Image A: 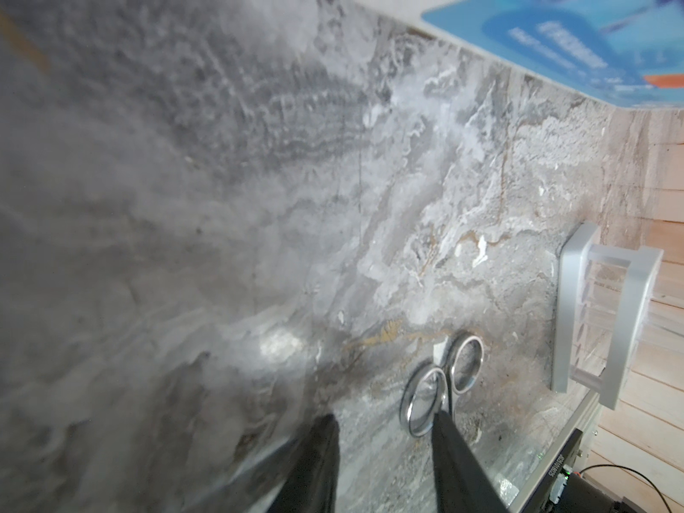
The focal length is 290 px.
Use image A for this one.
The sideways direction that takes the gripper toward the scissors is right.
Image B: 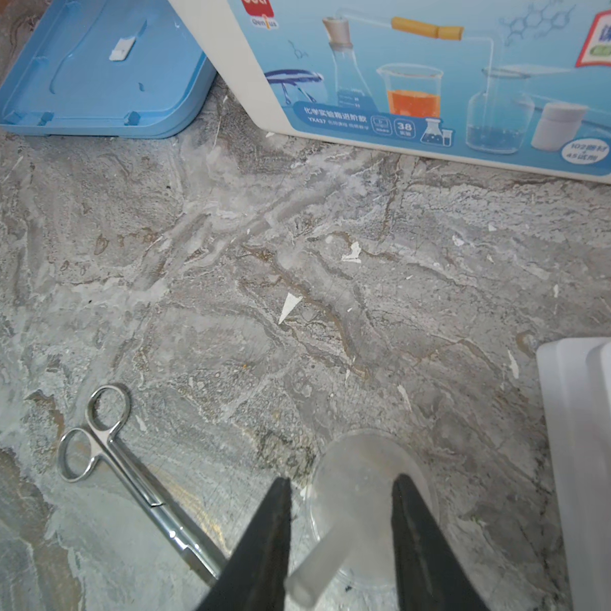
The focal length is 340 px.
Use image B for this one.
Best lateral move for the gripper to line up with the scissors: left.
